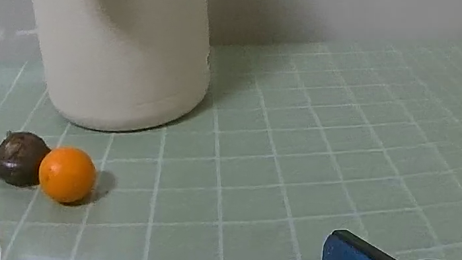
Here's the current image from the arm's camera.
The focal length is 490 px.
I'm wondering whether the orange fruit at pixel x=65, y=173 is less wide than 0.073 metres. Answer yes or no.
Yes

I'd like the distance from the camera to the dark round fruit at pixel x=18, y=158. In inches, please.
11.5

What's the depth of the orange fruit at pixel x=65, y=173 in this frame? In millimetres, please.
264

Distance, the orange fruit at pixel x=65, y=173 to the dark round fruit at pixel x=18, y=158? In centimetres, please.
4.5

